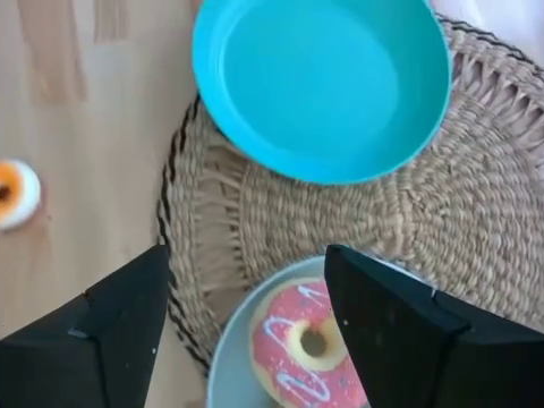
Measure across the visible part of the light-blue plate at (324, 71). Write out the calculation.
Real span ≈ 18.8 cm
Opposite edges: (201, 92), (449, 92)
Span in pixels = 449 − 201 = 248 px
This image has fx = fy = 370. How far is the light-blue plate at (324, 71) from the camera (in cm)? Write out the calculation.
Depth = focal length × real span / span in pixels = 370 × 18.8 / 248 = 28.0 cm
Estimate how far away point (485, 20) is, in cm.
32.8
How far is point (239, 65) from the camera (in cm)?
29.4
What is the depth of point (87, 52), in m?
0.298
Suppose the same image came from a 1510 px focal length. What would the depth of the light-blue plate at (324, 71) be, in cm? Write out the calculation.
Depth = focal length × real span / span in pixels = 1510 × 18.8 / 248 = 114.5 cm
